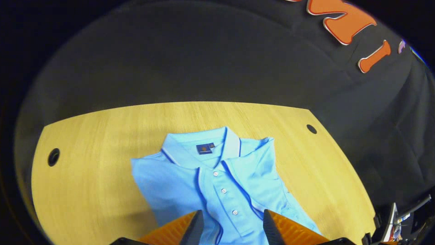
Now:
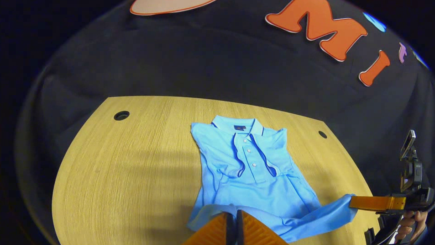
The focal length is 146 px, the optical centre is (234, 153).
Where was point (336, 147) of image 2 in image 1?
[328, 144]
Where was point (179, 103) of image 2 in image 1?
[117, 117]
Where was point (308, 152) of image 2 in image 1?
[302, 166]
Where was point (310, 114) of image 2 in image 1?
[294, 103]
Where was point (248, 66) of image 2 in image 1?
[210, 47]
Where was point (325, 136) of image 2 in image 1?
[315, 131]
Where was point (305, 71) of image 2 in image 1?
[297, 51]
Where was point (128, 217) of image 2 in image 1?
out of view
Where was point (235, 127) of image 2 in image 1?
[198, 149]
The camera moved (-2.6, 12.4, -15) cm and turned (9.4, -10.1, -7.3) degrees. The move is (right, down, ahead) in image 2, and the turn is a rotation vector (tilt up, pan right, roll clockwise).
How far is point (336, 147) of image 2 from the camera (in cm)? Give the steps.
Match in image 1: (328, 144)
Lens distortion: too large to triangulate
Depth by eye: about 55.3 cm
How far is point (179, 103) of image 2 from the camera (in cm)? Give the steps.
Match in image 1: (117, 117)
Lens distortion: too large to triangulate
Depth by eye: about 48.0 cm
